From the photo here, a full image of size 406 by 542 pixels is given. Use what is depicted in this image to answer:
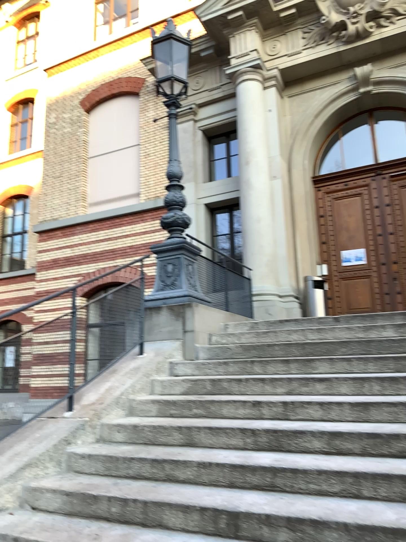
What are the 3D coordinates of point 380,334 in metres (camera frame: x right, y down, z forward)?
(1.59, 0.62, 4.02)

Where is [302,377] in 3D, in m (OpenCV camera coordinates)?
(0.78, 0.87, 3.52)

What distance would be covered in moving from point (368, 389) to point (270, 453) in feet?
2.99

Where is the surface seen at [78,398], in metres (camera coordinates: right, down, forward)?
(-0.99, 1.06, 3.60)

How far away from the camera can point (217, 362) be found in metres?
4.14

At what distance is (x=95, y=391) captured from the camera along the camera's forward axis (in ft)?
12.2

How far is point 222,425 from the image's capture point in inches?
120

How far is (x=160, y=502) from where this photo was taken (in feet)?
7.85

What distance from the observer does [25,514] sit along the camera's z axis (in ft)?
8.28

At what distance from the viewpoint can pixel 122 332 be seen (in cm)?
412

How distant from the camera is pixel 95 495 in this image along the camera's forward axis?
8.30 feet

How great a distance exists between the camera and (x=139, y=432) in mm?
3225

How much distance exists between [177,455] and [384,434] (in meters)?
1.24

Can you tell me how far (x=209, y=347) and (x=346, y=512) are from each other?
8.39ft

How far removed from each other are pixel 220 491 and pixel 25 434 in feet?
4.95

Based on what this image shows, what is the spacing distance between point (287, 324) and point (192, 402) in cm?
188

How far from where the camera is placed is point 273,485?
2.39 metres
